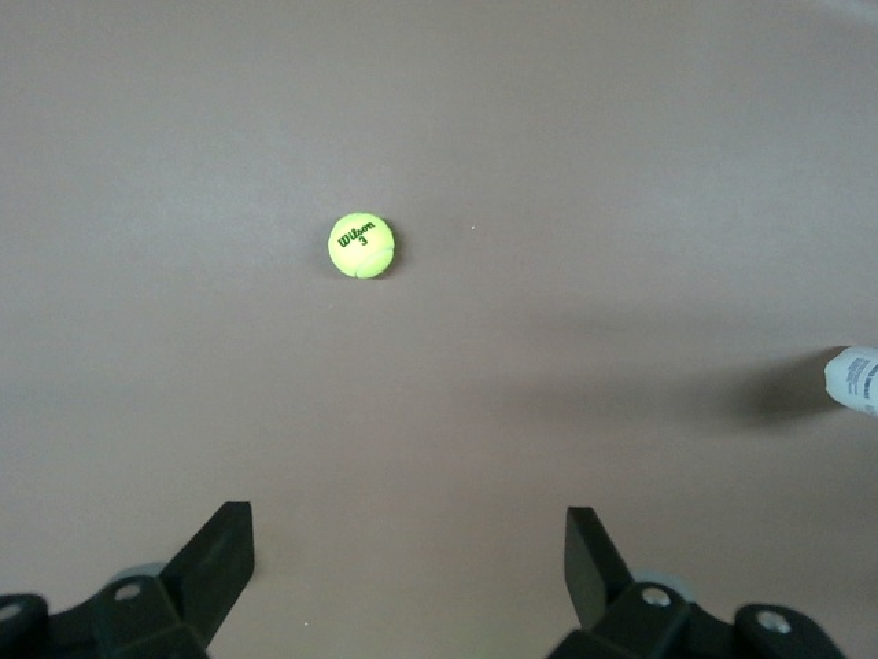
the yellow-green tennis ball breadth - 6.8 centimetres
